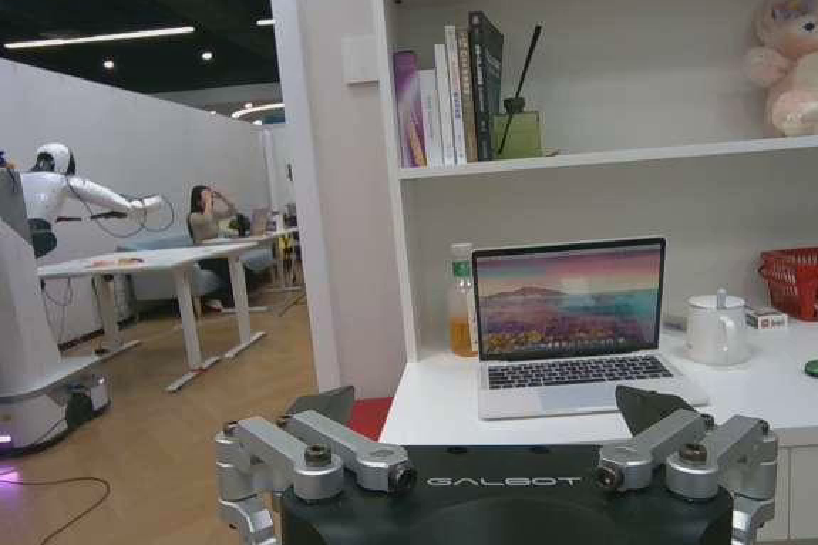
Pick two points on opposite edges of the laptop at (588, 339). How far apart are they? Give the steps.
True span ≈ 25.3 cm
Edges: (582, 242), (594, 411)
Span in the image = √((594 − 582)² + (411 − 242)²) = 169 px
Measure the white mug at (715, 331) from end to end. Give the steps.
True span ≈ 11.4 cm
Edges: (712, 294), (719, 365)
Span in the image = √((719 − 712)² + (365 − 294)²) = 71 px
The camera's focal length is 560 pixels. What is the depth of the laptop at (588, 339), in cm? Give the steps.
Distance = focal length × true span / span in the image = 560 × 25.3 / 169 = 83.8 cm
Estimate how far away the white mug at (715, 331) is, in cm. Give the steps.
Distance = focal length × true span / span in the image = 560 × 11.4 / 71 = 89.9 cm
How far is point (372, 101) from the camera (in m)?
1.163
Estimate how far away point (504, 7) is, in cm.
111.9
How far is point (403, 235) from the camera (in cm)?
96.1
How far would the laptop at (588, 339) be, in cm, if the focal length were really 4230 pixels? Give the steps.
Distance = focal length × true span / span in the image = 4230 × 25.3 / 169 = 633.2 cm
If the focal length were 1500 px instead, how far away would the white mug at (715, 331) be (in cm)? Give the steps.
Distance = focal length × true span / span in the image = 1500 × 11.4 / 71 = 240.8 cm
